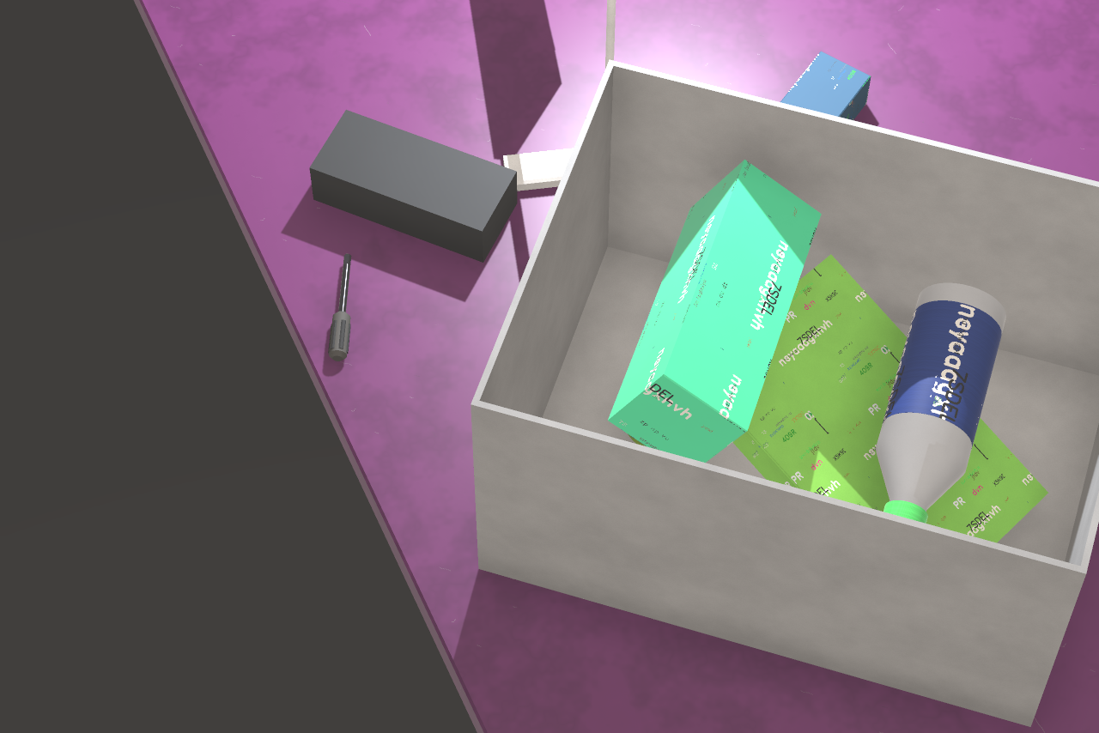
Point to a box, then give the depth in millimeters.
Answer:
[717, 318], 1731 millimeters

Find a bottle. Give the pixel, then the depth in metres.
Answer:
(938, 396), 1.778 metres

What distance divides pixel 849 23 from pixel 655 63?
6.50 inches

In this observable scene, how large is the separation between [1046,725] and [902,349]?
285mm

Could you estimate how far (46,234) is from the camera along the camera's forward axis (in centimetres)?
287.8

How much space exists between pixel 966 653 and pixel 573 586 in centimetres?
28.1

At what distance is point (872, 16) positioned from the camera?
2.129 m

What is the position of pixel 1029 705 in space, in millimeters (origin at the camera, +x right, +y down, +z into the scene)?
(325, 230, 1758)

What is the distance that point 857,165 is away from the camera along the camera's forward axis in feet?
5.978

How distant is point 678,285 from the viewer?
177.5cm

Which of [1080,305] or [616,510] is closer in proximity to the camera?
[616,510]

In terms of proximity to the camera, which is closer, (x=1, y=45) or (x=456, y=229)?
(x=456, y=229)

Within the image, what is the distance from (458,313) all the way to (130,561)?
80.9cm

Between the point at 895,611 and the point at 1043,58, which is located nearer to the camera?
the point at 895,611

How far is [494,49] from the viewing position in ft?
6.923

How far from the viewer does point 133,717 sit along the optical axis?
2.559 meters

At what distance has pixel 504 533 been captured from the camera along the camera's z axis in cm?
179.3

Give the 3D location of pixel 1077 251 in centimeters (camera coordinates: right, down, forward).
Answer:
(37.1, -8.0, 182.3)

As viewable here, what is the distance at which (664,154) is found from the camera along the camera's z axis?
6.173ft
